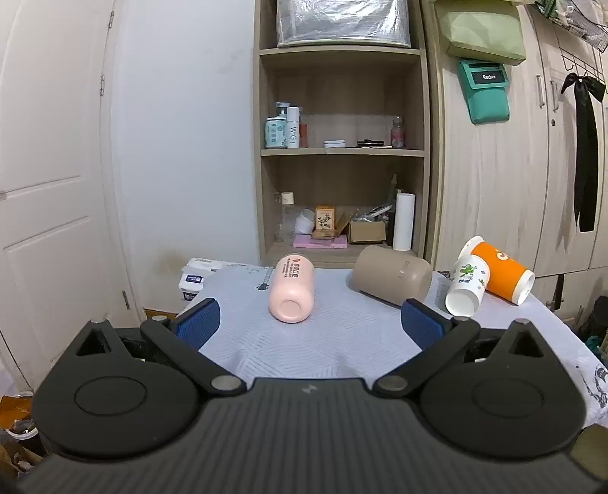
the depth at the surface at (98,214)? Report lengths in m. 1.062 m
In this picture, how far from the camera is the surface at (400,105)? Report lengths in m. 0.923 m
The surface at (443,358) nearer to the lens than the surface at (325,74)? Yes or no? yes
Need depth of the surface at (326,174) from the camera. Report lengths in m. 1.031 m
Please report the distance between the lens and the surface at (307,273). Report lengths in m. 0.393 m
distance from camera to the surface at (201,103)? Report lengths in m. 1.064 m
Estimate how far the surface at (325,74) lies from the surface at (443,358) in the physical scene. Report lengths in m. 1.058 m
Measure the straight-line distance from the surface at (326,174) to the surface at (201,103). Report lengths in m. 0.627 m
